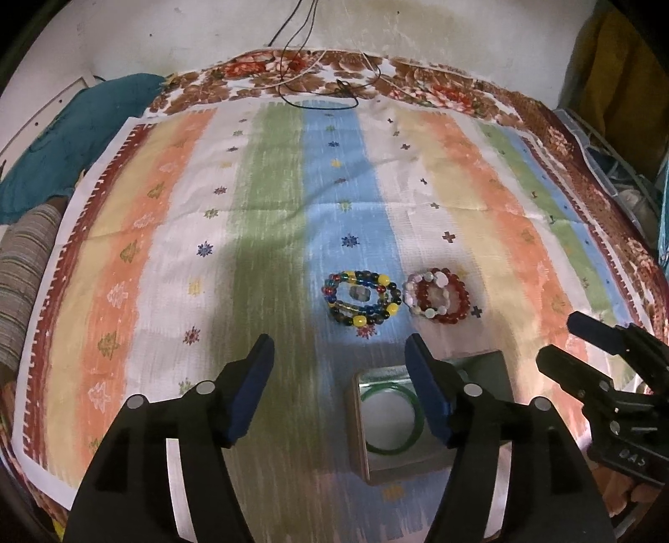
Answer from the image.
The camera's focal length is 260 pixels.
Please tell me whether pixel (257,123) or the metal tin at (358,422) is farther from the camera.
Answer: pixel (257,123)
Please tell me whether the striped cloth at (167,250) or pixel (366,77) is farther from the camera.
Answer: pixel (366,77)
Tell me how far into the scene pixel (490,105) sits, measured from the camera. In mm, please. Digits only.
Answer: 648
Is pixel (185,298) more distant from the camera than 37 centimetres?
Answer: No.
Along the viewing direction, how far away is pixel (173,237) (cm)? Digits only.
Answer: 29.7
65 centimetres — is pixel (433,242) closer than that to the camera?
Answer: Yes.
